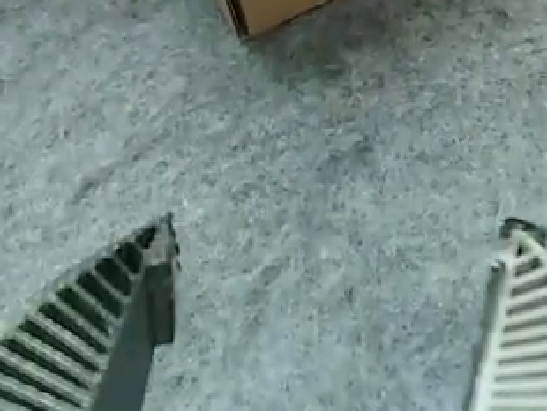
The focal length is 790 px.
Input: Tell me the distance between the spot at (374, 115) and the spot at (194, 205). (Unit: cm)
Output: ~5.7 cm
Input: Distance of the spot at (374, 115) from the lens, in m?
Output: About 0.227 m.
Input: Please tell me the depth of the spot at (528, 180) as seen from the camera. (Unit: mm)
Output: The spot at (528, 180) sits about 213 mm away.
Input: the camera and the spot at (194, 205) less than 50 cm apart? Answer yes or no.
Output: Yes.
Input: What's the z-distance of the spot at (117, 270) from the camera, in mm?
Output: That's 115 mm.
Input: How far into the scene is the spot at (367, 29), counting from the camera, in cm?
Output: I'd estimate 23.9 cm.
